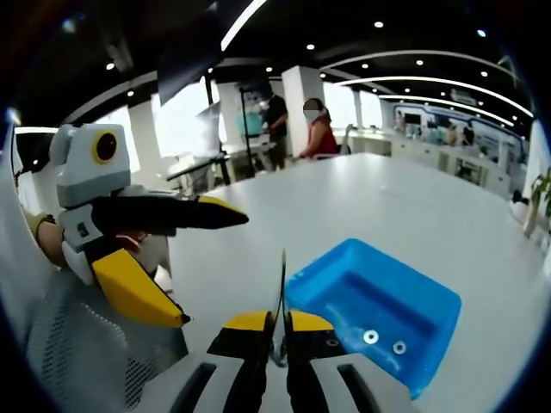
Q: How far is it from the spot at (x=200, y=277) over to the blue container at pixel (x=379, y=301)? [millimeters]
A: 261mm
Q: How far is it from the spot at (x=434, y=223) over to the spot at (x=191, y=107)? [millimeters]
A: 4287mm
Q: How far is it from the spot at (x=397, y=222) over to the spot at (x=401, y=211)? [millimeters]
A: 61mm
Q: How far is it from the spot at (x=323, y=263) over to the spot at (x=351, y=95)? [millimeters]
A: 5949mm
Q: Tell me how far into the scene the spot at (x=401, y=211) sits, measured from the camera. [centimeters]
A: 36.1cm
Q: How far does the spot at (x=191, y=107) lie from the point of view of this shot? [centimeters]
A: 304.0cm
